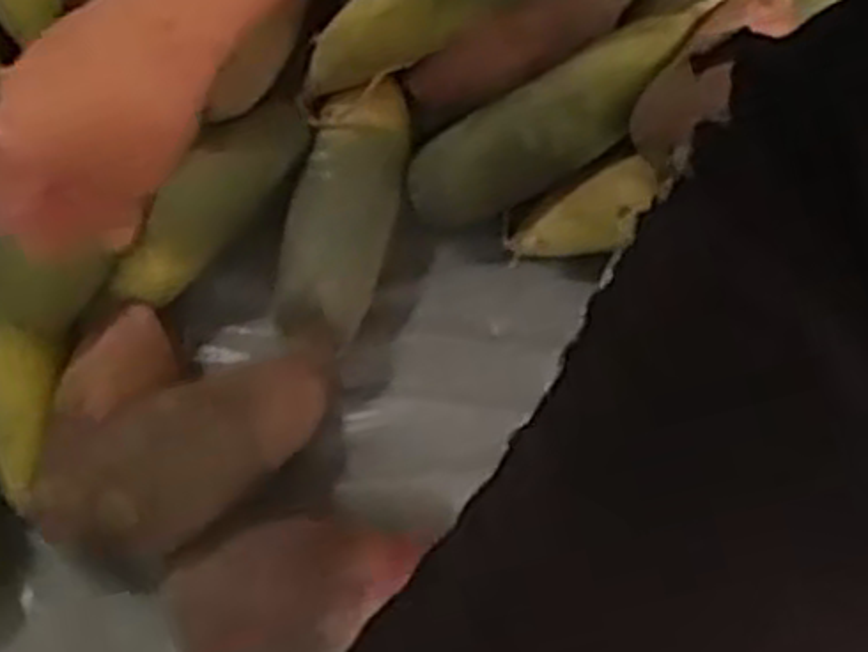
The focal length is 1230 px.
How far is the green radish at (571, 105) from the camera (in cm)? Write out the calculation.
Opposite edges: (407, 181), (699, 15)
True size ≈ 19.6 cm
Size in pixels = √((699 − 407)² + (181 − 15)²) = 336 px
Distance = focal length × true size / size in pixels = 1230 × 19.6 / 336 = 71.8 cm
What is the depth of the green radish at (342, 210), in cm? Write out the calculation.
Opposite edges: (383, 77), (311, 327)
True size ≈ 15.0 cm
Size in pixels = √((383 − 311)² + (327 − 77)²) = 260 px
Distance = focal length × true size / size in pixels = 1230 × 15.0 / 260 = 71.0 cm
